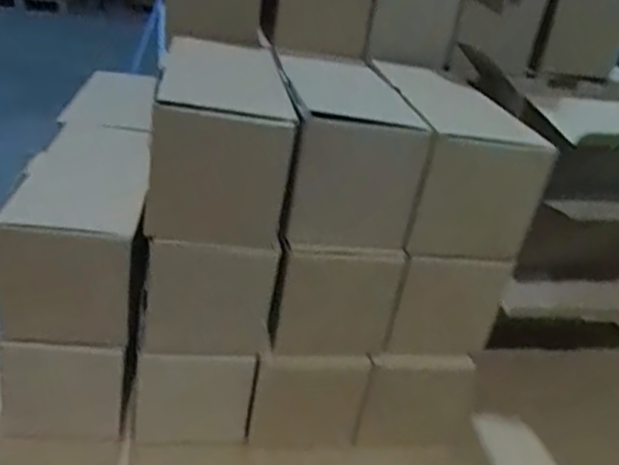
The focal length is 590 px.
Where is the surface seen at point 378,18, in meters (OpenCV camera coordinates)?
(0.072, -0.221, 0.607)

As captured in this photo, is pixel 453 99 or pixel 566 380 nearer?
pixel 453 99

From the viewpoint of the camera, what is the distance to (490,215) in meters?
0.431

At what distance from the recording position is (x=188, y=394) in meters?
0.473

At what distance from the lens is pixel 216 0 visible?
1.723 feet

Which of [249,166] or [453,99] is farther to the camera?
[453,99]

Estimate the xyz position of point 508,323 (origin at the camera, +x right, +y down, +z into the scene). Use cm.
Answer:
(20.8, 9.5, 61.3)

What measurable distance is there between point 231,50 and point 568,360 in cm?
51.1

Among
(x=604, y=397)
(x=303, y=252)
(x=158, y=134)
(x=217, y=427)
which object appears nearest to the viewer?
(x=158, y=134)

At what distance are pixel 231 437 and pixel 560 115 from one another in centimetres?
40.8

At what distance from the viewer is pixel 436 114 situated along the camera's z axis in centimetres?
56.5

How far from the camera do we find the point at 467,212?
42.9 cm

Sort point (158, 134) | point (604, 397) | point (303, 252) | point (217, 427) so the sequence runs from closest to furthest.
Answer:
point (158, 134) → point (303, 252) → point (217, 427) → point (604, 397)

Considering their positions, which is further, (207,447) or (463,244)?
(207,447)

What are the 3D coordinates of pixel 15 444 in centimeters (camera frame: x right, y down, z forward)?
(-23.7, 17.0, 47.4)

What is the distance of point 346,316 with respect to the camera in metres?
0.462

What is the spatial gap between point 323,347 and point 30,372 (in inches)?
9.60

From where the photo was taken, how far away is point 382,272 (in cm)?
44.6

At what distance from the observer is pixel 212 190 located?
1.467 feet

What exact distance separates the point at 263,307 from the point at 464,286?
0.527 ft

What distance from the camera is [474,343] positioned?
20.08 inches

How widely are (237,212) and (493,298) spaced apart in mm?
220

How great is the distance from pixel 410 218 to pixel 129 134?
0.297 metres
